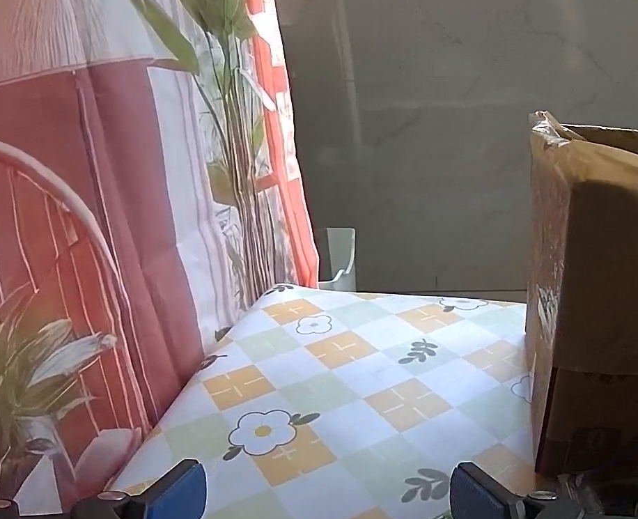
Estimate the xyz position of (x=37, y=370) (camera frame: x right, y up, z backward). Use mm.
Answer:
(-202, -72, -329)

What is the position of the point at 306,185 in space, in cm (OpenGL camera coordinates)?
(-3.7, 22.5, -157.8)

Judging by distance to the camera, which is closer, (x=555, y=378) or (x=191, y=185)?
(x=555, y=378)

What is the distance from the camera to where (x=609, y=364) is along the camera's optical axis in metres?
0.27

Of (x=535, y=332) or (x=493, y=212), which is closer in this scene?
(x=535, y=332)

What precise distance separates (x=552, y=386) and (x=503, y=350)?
0.20 meters

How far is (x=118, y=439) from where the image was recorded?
420 millimetres

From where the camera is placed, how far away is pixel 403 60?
1388 mm

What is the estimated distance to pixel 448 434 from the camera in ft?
1.29

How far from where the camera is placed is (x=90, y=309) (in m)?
0.39

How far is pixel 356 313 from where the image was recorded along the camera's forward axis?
0.58 m

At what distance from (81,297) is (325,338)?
0.850 feet

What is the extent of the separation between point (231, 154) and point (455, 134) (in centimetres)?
98.0

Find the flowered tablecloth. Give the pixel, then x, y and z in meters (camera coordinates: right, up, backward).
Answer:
[338,377], at (0.018, -0.110, -0.480)

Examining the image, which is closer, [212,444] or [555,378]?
[555,378]

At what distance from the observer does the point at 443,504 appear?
0.33 metres

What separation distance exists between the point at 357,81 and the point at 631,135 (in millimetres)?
1129

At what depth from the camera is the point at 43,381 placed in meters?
0.33
